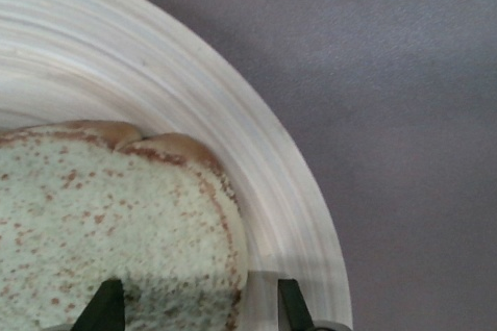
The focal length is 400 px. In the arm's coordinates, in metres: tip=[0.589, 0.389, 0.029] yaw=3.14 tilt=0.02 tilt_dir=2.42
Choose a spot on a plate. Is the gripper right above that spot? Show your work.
Plate: at (234, 149)
Where the gripper would land: (199, 297)
Gap right in the picture ≈ 0.014 m
Gap up in the picture ≈ 0.062 m
Picture right, in the arm's axes = (cos(yaw), sin(yaw)) = (cos(3.14), sin(3.14)) = (-1.000, 0.002)
Picture up, in the arm's axes = (-sin(yaw), cos(yaw)) = (-0.002, -1.000)
Move = gap right × picture right + gap up × picture up = 0.014 × (-1.000, 0.002) + 0.062 × (-0.002, -1.000) = (-0.014, -0.062) m
New position = tip + move = (0.589, 0.389) + (-0.014, -0.062) = (0.575, 0.327) m
Distance to move = √((-0.014)² + (-0.062)²) = 0.064 m
Lined up (within 0.02 m)? 0.064 ≥ 0.02, so no
